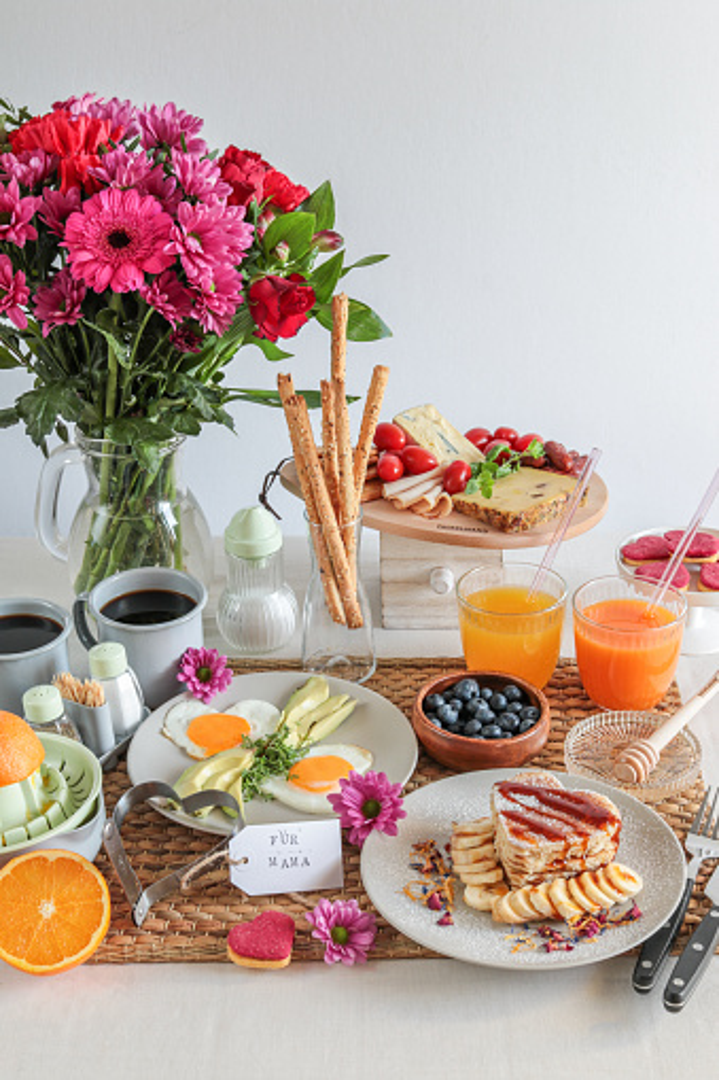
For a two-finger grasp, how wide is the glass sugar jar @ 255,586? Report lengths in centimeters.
Around 5.6 cm
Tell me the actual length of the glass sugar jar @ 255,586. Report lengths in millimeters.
Around 124 mm
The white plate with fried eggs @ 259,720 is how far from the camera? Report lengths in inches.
Around 53.0 in
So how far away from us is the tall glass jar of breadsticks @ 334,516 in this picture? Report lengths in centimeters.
Around 137.8 cm
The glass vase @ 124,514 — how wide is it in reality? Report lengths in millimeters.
Around 145 mm
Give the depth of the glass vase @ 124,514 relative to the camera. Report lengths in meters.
Around 1.396 m
